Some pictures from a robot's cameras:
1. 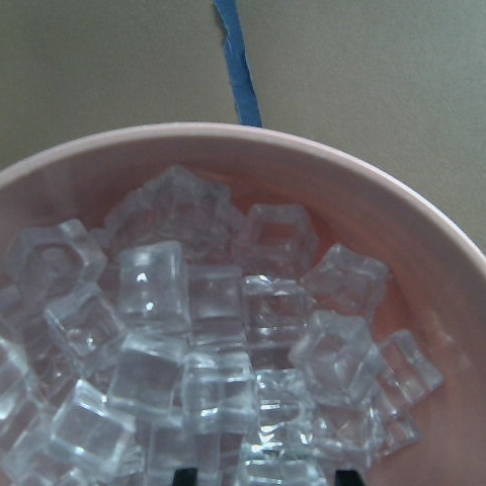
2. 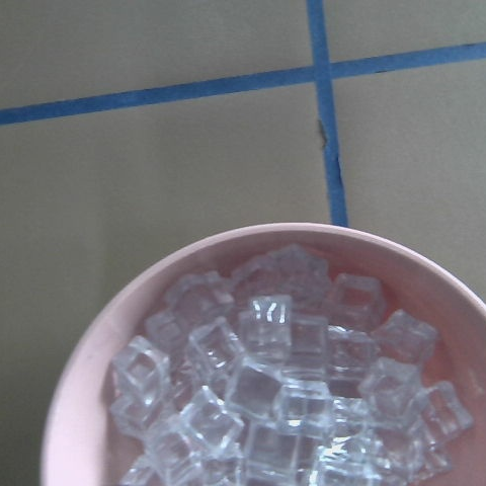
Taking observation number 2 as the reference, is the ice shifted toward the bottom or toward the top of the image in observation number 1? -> toward the top
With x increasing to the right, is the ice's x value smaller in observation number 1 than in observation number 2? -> yes
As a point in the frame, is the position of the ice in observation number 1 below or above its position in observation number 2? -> above
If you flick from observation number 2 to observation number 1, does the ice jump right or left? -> left
